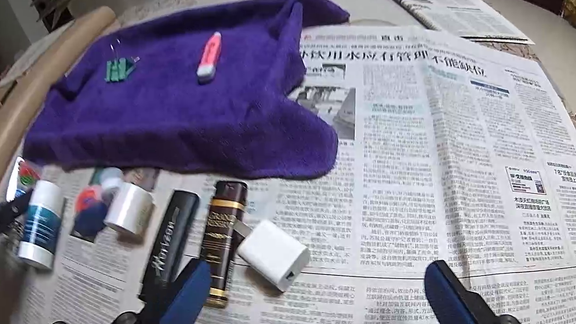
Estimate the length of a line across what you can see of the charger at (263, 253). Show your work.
True size ≈ 2.5 cm
Endpoints: (252, 268), (281, 229)
Size in pixels = √((281 − 252)² + (268 − 229)²) = 49 px
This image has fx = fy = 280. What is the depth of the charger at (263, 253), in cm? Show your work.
Distance from the camera = focal length × true size / size in pixels = 280 × 2.5 / 49 = 14.3 cm
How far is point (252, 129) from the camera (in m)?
0.166
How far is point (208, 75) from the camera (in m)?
0.232
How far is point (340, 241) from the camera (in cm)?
16.3
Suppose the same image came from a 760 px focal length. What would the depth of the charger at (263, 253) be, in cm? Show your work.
Distance from the camera = focal length × true size / size in pixels = 760 × 2.5 / 49 = 38.8 cm
